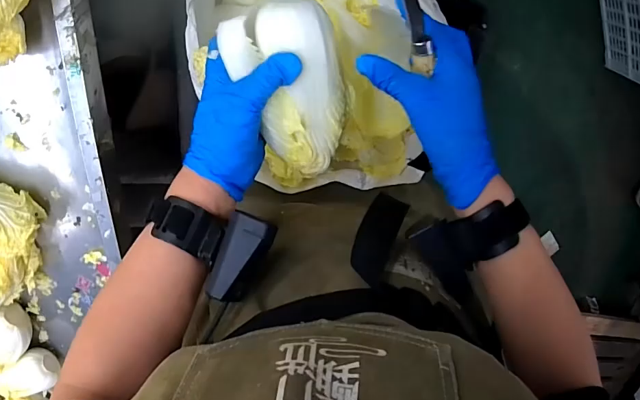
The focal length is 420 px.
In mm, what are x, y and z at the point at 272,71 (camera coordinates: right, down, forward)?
(-30, -95, 301)

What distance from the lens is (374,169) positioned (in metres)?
0.574

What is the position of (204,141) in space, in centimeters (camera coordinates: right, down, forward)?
(-8.7, -4.6, 31.5)

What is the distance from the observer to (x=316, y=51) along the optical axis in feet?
0.995

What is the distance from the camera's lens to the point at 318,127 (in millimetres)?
342

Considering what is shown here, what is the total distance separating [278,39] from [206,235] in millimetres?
161

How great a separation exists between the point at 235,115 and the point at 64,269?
1.079ft

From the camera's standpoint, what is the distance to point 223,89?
0.318 meters

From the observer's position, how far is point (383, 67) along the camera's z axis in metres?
0.312

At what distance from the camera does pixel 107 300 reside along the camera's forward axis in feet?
0.932

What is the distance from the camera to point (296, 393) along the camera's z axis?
16.8 centimetres

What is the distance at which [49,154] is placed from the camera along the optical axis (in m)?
0.384

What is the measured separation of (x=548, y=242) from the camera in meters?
1.390

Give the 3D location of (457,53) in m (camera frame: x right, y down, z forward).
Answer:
(0.120, -0.121, 0.322)
